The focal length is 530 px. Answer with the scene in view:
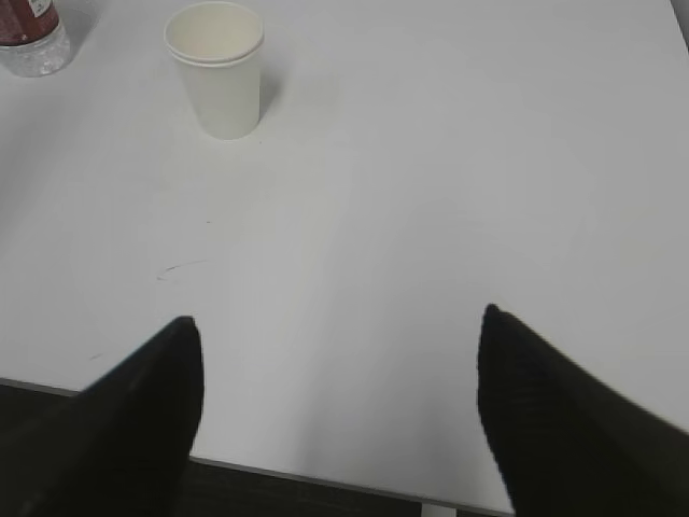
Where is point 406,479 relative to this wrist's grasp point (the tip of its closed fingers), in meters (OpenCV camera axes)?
(0.037, 0.121, 0.202)

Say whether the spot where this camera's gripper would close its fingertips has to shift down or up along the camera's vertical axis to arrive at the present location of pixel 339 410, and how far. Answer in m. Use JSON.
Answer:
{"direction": "down", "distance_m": 0.086}

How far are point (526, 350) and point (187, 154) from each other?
0.404 metres

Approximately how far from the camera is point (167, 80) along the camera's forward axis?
19.73 inches

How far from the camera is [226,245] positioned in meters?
0.407

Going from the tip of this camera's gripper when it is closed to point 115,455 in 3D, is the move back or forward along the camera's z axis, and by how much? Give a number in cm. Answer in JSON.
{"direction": "back", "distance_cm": 4.5}

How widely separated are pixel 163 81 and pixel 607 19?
18.99 inches

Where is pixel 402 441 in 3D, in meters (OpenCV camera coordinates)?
(0.035, 0.128, 0.335)

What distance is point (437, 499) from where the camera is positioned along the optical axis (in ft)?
1.046

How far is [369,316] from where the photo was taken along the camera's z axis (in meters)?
0.380

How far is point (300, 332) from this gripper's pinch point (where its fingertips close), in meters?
0.255

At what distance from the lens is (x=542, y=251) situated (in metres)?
0.419

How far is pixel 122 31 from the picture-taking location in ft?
1.756

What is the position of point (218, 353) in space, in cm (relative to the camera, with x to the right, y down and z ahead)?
(-8.8, 7.8, 36.0)

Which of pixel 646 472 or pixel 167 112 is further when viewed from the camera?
pixel 167 112

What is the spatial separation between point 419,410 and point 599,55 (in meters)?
0.430

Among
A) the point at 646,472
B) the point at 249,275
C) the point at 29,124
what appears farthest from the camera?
the point at 29,124

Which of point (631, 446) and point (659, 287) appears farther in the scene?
point (659, 287)

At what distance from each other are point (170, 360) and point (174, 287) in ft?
0.994

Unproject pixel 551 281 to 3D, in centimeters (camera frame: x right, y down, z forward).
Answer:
(15.6, 3.3, 40.4)

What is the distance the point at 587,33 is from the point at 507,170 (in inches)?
9.14

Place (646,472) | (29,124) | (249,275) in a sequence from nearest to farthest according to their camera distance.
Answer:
1. (646,472)
2. (249,275)
3. (29,124)

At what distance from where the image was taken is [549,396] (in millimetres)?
87

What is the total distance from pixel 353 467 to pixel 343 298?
0.375 feet

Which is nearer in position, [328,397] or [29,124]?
[328,397]

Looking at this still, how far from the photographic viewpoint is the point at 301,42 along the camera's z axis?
0.543 m

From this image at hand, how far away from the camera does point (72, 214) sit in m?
0.414
